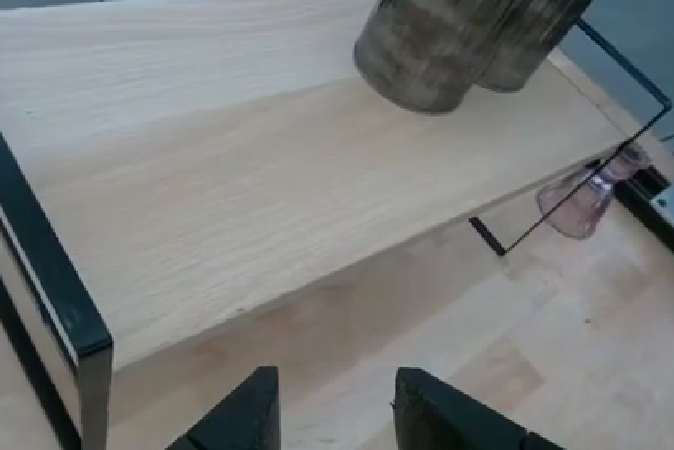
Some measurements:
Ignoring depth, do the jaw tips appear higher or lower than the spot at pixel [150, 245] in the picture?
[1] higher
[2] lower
[2]

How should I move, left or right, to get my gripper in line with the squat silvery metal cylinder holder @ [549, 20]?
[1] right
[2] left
[1]

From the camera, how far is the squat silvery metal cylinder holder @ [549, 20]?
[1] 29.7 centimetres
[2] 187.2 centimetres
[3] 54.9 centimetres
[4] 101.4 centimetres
[1]

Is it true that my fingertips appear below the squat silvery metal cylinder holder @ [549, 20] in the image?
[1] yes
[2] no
[1]

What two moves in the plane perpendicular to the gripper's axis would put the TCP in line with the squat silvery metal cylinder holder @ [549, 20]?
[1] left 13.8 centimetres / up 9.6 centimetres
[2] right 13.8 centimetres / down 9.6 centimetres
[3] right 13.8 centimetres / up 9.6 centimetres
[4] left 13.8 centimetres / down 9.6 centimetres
[3]

